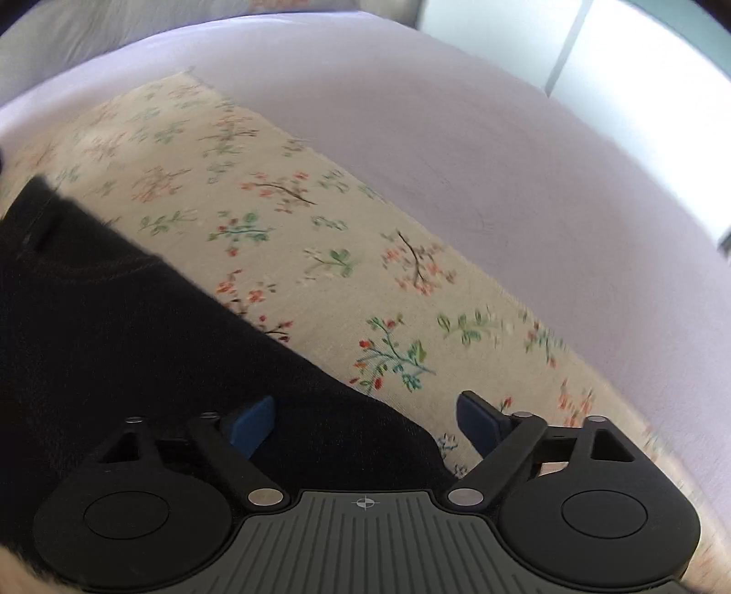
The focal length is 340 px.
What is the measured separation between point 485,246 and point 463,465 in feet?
0.52

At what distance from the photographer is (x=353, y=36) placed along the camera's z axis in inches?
20.85

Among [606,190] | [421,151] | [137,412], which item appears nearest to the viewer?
[137,412]

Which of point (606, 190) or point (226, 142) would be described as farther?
point (606, 190)

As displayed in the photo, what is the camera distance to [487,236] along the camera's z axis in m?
0.24

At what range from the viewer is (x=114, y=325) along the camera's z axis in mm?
134

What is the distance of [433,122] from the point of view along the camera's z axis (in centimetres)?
33.8

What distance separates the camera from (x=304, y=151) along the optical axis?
25.7 cm

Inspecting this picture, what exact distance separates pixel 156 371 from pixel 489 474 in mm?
137

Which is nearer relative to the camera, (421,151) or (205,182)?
(205,182)

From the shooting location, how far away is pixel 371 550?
0.147ft

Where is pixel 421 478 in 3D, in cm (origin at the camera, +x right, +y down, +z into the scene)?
(2.1, 6.6, 13.1)

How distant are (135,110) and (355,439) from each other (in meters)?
0.40

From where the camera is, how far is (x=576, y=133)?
49.6cm

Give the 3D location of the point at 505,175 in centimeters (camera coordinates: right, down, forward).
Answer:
(13.7, -14.6, 30.7)

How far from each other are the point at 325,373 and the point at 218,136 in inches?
9.35

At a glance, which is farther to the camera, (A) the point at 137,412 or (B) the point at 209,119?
(B) the point at 209,119

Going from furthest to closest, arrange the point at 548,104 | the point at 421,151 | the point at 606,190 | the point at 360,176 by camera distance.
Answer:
the point at 548,104 → the point at 606,190 → the point at 421,151 → the point at 360,176

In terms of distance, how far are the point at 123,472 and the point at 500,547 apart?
0.247 feet

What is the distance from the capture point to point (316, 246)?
0.20 meters

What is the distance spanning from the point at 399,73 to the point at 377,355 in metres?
0.47

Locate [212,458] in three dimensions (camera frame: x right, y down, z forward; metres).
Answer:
(-0.037, 0.032, 0.069)

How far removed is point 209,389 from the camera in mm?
132
